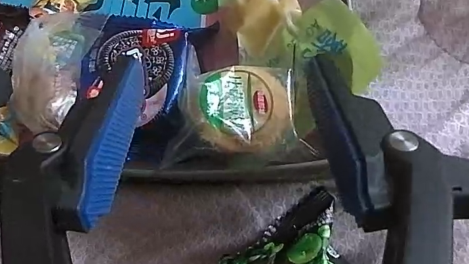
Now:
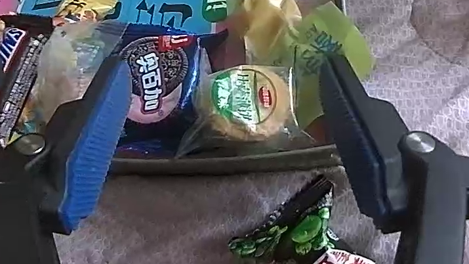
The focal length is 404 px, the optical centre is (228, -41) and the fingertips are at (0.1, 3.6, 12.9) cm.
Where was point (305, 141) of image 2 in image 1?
[304, 153]
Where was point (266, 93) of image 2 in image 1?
[261, 98]
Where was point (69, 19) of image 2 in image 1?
[48, 9]
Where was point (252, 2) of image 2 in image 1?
out of view
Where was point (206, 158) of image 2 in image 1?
[193, 169]
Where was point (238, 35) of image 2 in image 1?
[230, 30]
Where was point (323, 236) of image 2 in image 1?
[323, 257]
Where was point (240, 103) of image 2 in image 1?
[232, 110]
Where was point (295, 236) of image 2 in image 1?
[293, 257]
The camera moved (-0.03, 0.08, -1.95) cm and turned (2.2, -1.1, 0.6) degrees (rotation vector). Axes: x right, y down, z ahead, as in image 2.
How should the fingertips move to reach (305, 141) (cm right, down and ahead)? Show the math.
Same point in image 1: (304, 153)
Lens distortion: noticeable, but triangulation still works here
Without the rotation = (304, 153) rotated by (-2.2, 1.1, -0.6) degrees = (316, 172)
Parallax in y = 172 - 141 = 31 px
Pixels from centre = 172 - (-41) = 213 px
Depth = (focal length * move down - pixels from centre * move ahead) / parallax = (404 * 0.08 - 213 * (-1.95)) / 31 = (32.32 - (-415.35)) / 31 = 447.67 / 31 = 14.4 cm
Right of the camera ≈ 3.0 cm
Down from the camera ≈ 7.1 cm
Offset = (right, down, depth) - fingertips = (3.0, 7.1, 14.4) - (0.1, 3.6, 12.9) = (2.9, 3.5, 1.5) cm
Would closing now pinch that exact spot? no
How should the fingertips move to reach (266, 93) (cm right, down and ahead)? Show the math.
Same point in image 1: (261, 98)
Lens distortion: small
Without the rotation = (261, 98) rotated by (-2.2, 1.1, -0.6) degrees = (271, 115)
Parallax in y = 115 - 93 = 22 px
Pixels from centre = 115 - (-41) = 156 px
Depth = (focal length * move down - pixels from centre * move ahead) / parallax = (404 * 0.08 - 156 * (-1.95)) / 22 = (32.32 - (-304.2)) / 22 = 336.52 / 22 = 15.3 cm
Right of the camera ≈ 1.5 cm
Down from the camera ≈ 5.3 cm
Offset = (right, down, depth) - fingertips = (1.5, 5.3, 15.3) - (0.1, 3.6, 12.9) = (1.4, 1.7, 2.4) cm
Would closing now pinch that exact spot? no
